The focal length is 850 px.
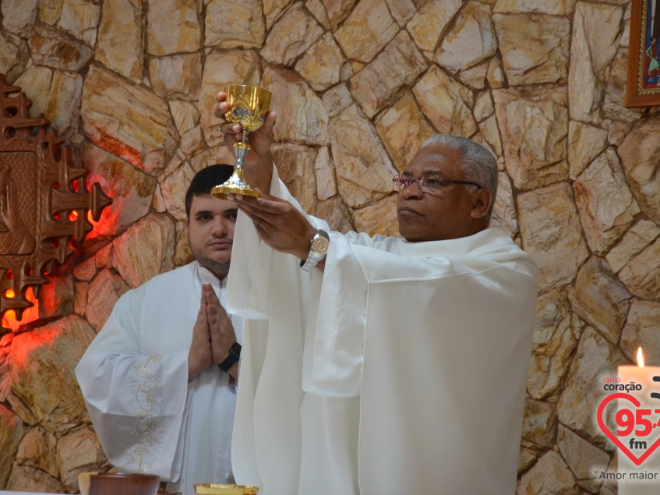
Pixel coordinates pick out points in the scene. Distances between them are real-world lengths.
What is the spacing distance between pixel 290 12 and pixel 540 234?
1.98 meters

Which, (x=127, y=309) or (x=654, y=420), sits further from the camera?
(x=127, y=309)

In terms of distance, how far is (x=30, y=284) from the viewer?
504cm

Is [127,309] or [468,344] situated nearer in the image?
[468,344]

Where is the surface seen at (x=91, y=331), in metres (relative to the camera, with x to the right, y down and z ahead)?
(-1.42, 0.50, 5.09)

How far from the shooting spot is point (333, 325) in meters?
2.69

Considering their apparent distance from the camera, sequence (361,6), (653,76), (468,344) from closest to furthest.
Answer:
(468,344)
(653,76)
(361,6)

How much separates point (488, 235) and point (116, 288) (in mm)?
2574

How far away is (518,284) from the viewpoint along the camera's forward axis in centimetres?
316

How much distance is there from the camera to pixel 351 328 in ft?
8.90

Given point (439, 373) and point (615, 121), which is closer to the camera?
point (439, 373)

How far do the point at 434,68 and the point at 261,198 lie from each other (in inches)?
95.6

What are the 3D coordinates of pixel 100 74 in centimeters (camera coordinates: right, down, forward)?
(-142, -107, 527)

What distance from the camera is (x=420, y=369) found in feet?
9.37

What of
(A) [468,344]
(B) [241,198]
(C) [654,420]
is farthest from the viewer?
(A) [468,344]

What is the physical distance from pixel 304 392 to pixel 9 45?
357 centimetres

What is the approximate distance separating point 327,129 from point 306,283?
6.13ft

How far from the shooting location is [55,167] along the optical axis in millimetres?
5089

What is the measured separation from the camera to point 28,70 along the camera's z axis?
212 inches

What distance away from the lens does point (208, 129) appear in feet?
16.6

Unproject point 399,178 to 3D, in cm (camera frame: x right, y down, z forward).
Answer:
(28, -28, 344)

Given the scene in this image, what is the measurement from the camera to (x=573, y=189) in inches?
171

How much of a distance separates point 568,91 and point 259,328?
222cm
